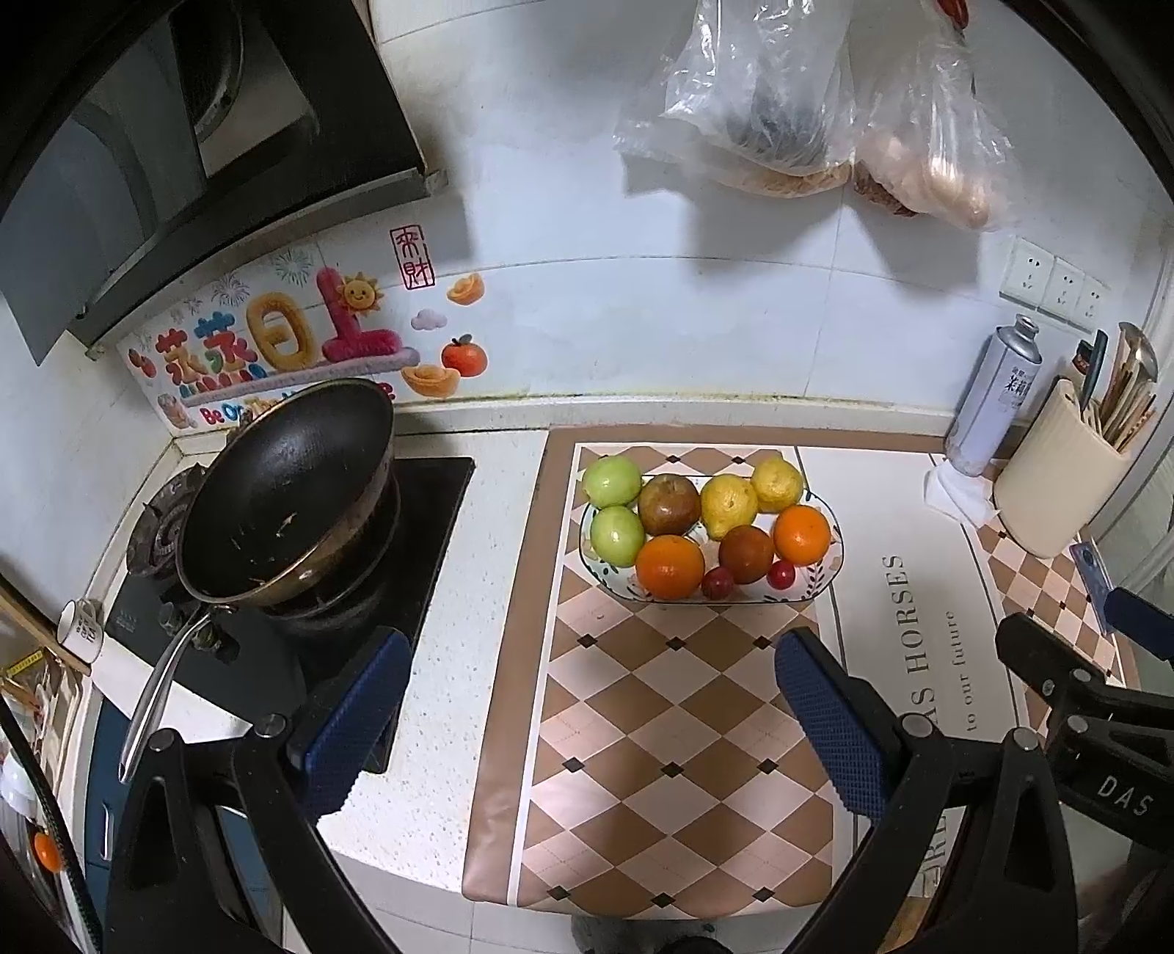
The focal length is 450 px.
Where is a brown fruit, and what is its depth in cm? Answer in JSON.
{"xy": [670, 501], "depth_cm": 43.3}
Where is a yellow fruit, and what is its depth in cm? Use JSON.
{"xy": [727, 498], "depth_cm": 42.7}
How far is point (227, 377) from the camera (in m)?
0.577
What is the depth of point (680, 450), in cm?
56.6
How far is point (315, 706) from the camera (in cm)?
7.2
